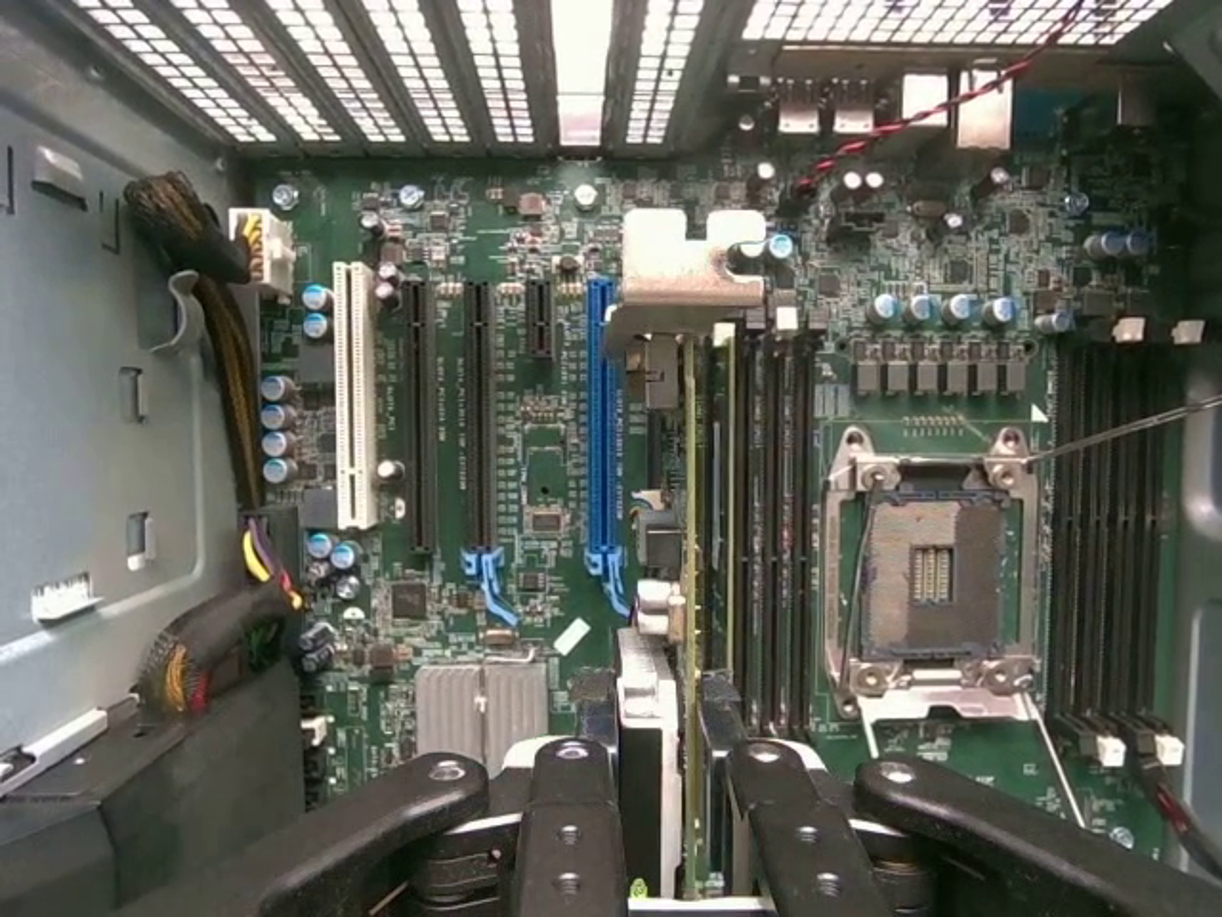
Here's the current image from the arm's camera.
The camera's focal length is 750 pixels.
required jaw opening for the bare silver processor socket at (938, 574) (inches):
3.1
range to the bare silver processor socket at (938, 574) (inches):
10.3
